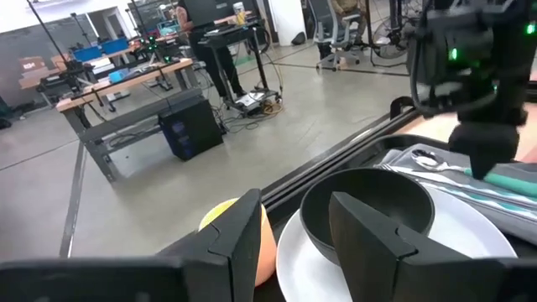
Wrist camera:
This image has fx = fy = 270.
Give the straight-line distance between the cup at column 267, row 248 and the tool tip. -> The distance from the fingertips to the cup at column 267, row 248 is 0.241 metres.
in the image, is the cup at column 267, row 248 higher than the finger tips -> No.
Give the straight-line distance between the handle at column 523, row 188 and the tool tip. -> The distance from the fingertips to the handle at column 523, row 188 is 0.407 metres.
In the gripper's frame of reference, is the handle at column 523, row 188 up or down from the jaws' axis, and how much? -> The gripper's vertical error to the handle at column 523, row 188, expressed in its own frame, is 0.109 metres down.
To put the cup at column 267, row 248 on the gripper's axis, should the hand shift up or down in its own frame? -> In the gripper's frame, pointing straight at the cup at column 267, row 248 requires the gripper to move down.
